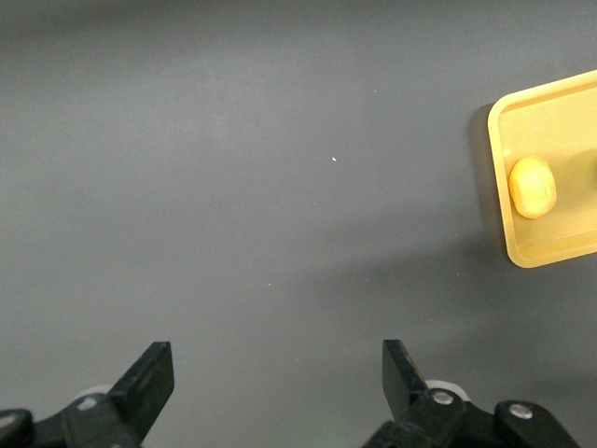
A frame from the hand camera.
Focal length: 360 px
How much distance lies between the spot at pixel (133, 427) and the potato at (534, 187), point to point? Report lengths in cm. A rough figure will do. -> About 57 cm, straight-line.
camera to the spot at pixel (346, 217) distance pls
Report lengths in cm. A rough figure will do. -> Depth: 57 cm.
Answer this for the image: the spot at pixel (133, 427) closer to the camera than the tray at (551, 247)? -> Yes.
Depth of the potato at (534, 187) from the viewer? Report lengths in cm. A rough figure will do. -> 52 cm from the camera.
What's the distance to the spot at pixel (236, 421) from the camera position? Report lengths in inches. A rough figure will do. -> 26 in from the camera.
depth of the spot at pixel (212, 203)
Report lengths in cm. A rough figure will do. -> Looks like 57 cm.
